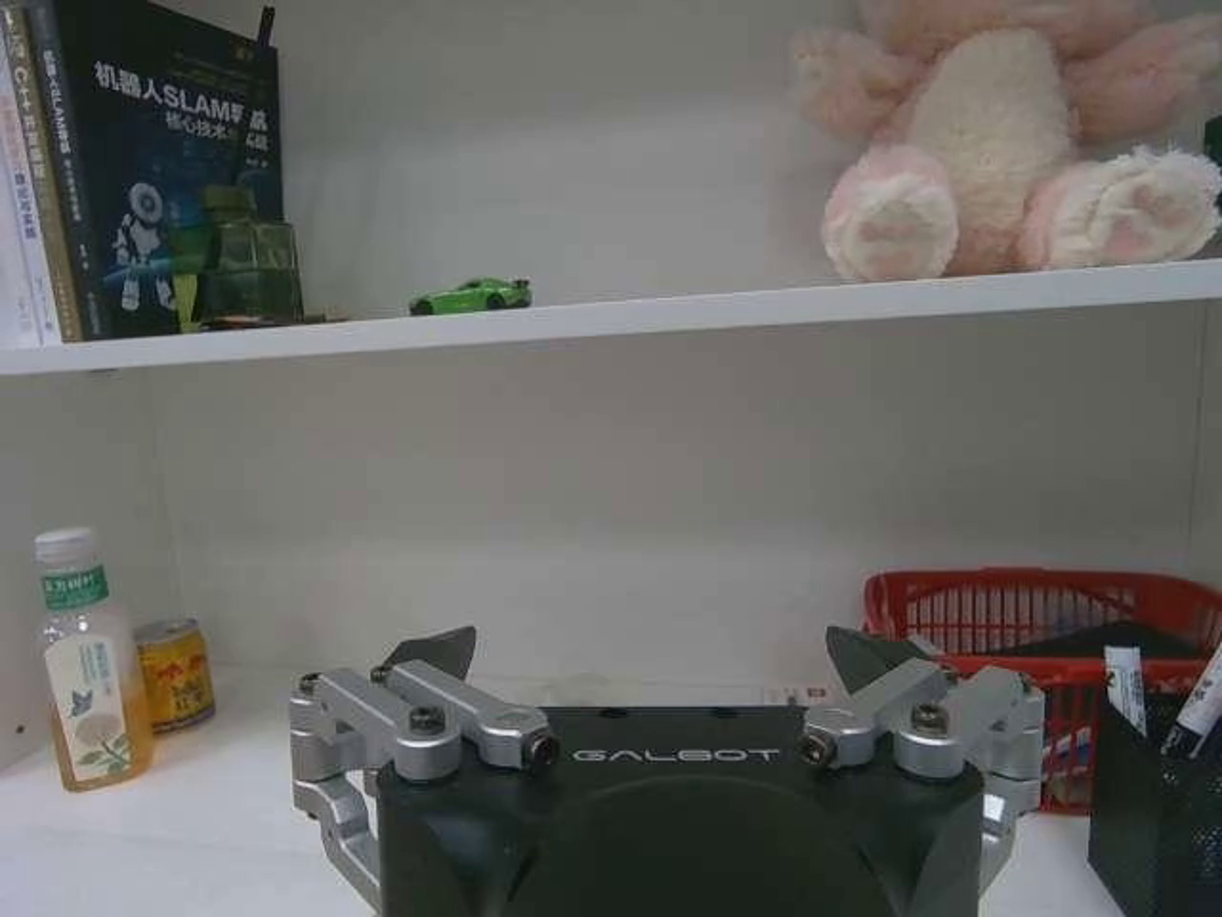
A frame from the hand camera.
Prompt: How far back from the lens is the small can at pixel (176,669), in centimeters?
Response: 65.9

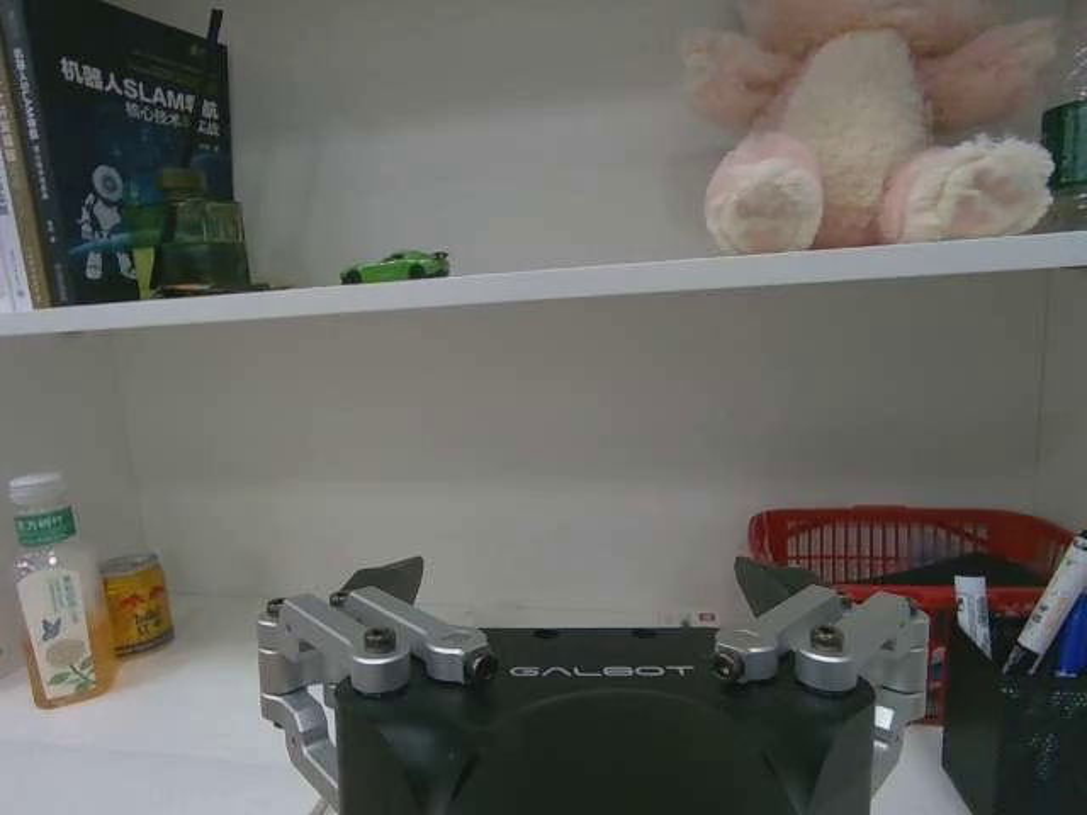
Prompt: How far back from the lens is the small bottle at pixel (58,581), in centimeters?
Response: 57.4

